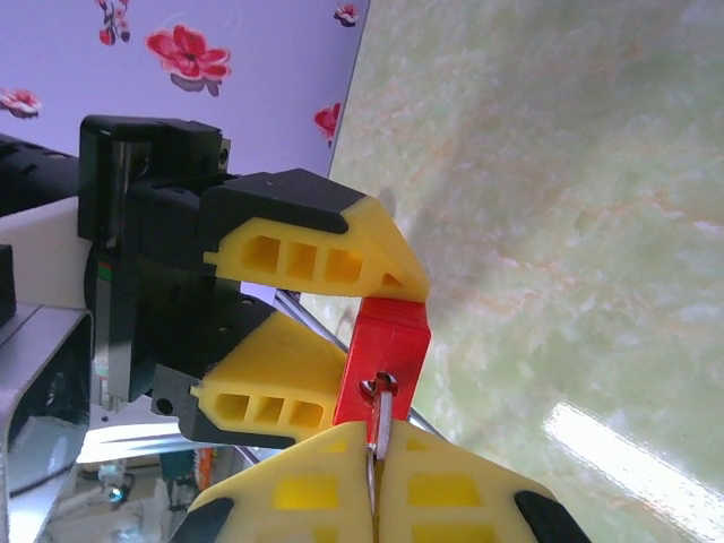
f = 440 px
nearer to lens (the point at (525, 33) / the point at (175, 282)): the point at (175, 282)
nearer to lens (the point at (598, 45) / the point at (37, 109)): the point at (598, 45)
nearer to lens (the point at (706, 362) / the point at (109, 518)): the point at (706, 362)
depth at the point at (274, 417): 0.14 m
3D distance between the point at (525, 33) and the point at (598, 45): 0.09 m
